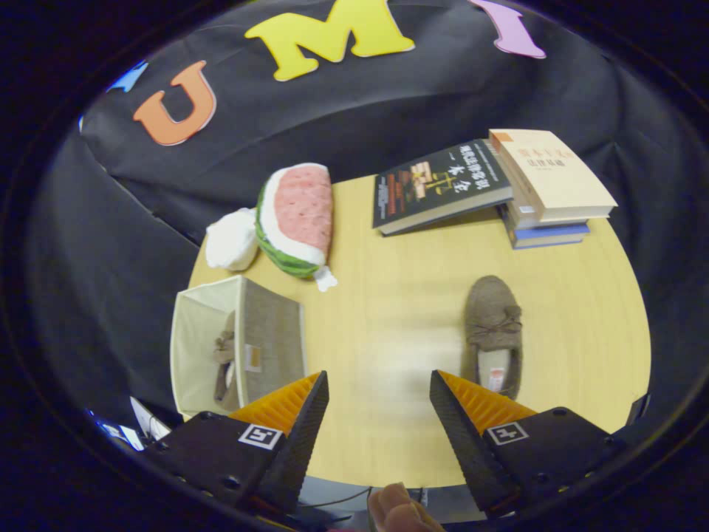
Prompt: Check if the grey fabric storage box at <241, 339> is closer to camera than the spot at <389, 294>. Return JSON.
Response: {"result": true}

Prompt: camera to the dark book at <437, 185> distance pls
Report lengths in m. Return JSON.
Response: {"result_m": 0.381}

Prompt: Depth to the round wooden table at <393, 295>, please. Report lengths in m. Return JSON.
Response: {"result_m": 0.397}

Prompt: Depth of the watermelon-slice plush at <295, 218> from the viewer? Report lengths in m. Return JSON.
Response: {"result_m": 0.414}

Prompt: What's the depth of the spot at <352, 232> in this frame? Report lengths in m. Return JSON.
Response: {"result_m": 0.504}

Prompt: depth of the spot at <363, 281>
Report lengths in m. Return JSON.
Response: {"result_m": 0.432}

